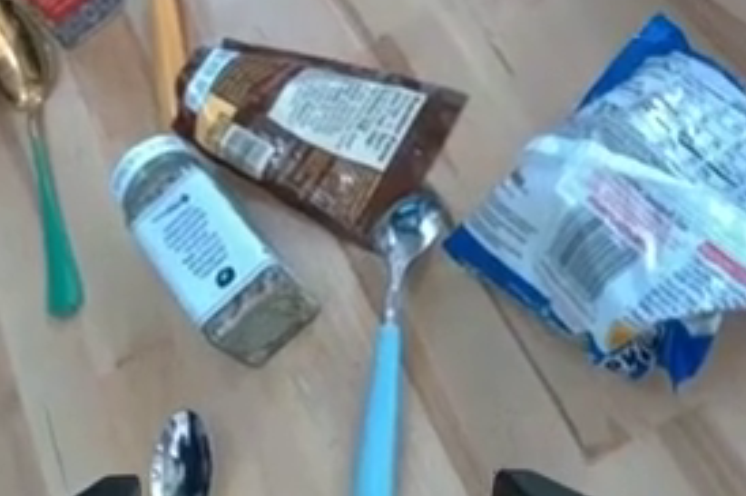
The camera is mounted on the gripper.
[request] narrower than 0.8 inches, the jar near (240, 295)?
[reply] No.
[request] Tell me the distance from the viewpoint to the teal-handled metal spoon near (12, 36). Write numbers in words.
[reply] Twenty inches.
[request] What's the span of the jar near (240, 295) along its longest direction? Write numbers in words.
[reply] Four inches.
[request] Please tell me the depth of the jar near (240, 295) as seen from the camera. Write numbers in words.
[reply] Fourteen inches.
